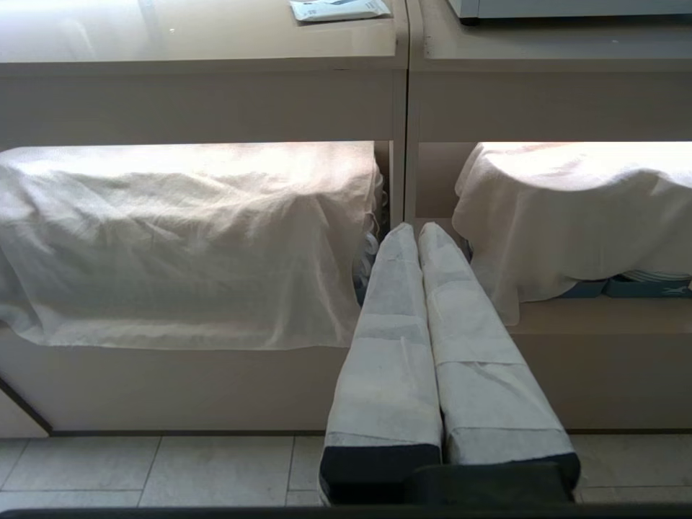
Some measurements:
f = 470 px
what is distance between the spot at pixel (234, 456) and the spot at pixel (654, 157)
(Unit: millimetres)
approx 1080 mm
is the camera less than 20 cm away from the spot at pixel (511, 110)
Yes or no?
no
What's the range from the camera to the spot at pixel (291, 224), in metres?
About 0.817 m.
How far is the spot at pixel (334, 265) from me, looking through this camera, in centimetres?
83.6 cm, roughly.
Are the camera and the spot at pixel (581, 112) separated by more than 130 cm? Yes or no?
no
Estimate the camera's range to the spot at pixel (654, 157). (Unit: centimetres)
Its depth is about 75.8 cm.
